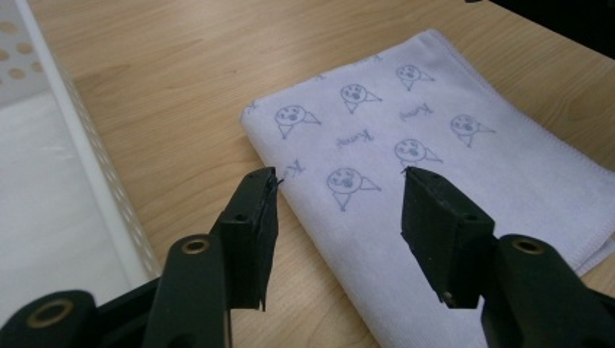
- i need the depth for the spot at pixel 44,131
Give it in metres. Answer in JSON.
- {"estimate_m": 0.234}
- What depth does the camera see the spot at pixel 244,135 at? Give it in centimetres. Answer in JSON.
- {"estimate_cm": 23.9}
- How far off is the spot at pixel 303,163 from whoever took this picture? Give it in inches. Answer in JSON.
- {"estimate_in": 7.3}
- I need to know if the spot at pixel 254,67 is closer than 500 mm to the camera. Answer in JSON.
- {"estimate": true}
